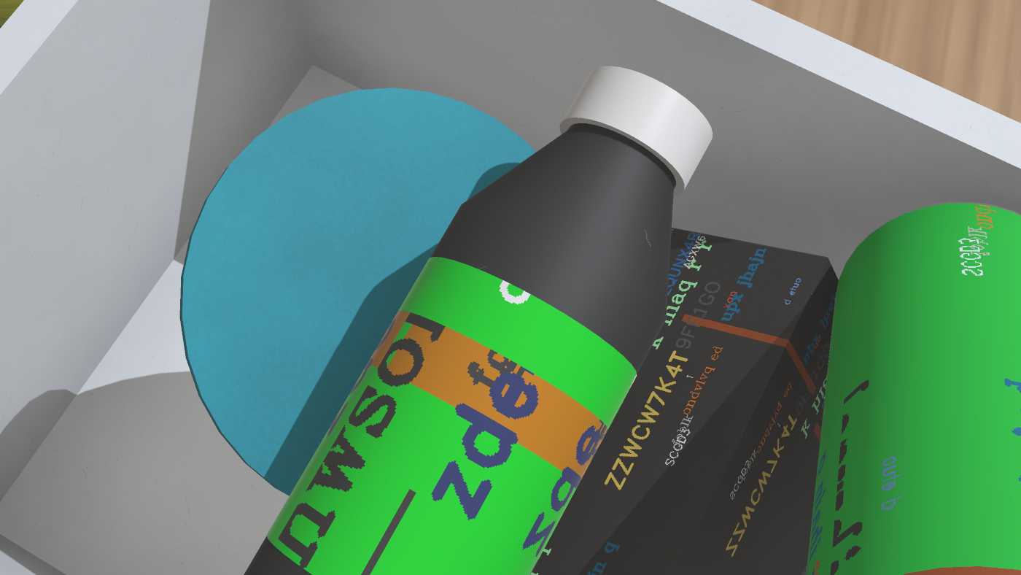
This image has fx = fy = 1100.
front-most of the bottle seen at (504, 354), the point at (731, 231)	bottle seen at (504, 354)
excess range of the point at (771, 416) relative to the point at (359, 511) (centimeters)	5.2
depth at the point at (579, 121) (centimeters)	22.8
the point at (676, 151) depth from viewpoint (centimeters)	22.3
the point at (855, 100) vs the point at (596, 239) nearer	point at (596, 239)
